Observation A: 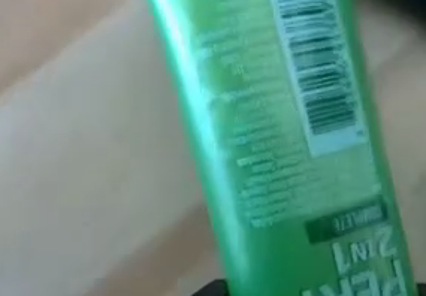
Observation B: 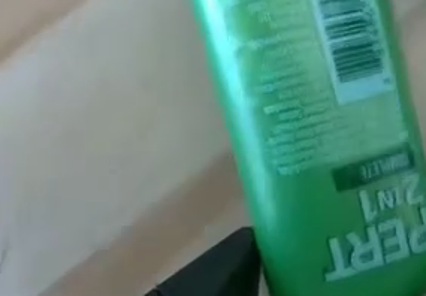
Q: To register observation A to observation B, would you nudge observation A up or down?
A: Up.
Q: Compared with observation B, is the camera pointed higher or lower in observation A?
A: Higher.
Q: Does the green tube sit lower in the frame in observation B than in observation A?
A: No.
